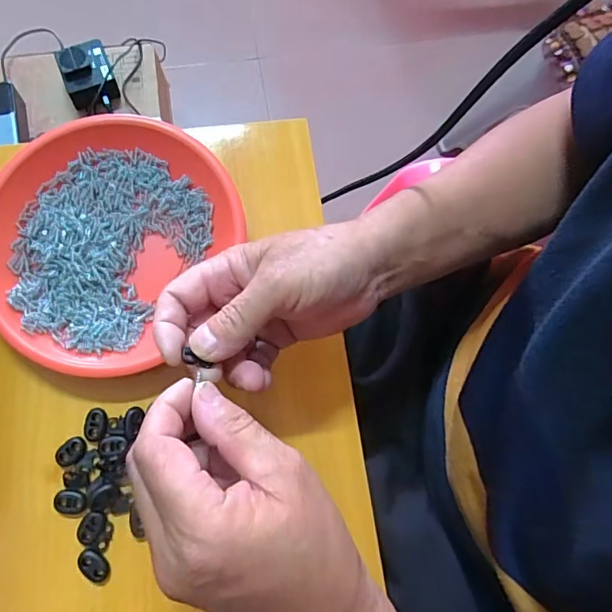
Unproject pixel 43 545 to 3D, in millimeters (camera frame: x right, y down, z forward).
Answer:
(-178, 160, 311)

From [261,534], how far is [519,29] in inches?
47.42

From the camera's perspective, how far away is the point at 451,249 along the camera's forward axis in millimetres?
317

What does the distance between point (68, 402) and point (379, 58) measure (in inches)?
38.78

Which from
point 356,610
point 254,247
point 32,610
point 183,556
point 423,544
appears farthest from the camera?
point 423,544

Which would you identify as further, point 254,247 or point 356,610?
point 254,247

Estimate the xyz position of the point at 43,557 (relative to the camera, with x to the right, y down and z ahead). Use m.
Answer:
(-0.176, 0.166, 0.310)

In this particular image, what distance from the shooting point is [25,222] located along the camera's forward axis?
0.327 metres

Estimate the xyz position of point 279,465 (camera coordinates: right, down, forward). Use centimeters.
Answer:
(-1.5, 7.1, 22.7)

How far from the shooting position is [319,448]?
356 mm

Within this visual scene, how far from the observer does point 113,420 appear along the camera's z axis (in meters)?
0.327

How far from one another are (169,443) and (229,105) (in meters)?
0.920

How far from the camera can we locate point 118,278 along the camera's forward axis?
33.5 centimetres

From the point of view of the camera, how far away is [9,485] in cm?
31.8

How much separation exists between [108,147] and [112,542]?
0.284 m

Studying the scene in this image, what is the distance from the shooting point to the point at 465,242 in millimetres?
323

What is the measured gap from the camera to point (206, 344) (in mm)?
252

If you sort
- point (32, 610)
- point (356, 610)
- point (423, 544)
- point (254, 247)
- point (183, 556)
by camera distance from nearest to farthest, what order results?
point (183, 556) → point (356, 610) → point (254, 247) → point (32, 610) → point (423, 544)

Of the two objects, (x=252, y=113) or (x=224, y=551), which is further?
(x=252, y=113)

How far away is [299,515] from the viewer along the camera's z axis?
8.48 inches

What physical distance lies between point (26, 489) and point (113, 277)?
0.518 feet

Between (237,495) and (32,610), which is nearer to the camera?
(237,495)

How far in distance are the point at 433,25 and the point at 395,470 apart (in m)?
0.991
